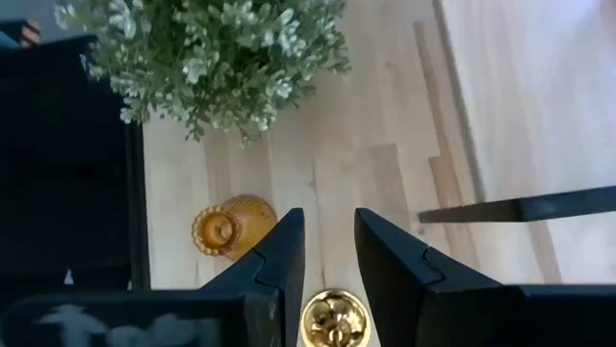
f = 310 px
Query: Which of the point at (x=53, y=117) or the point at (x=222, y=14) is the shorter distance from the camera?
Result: the point at (x=222, y=14)
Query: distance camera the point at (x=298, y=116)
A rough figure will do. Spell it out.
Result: three hundred forty-four millimetres
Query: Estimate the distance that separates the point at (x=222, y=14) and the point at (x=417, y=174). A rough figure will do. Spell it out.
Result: two hundred forty-one millimetres
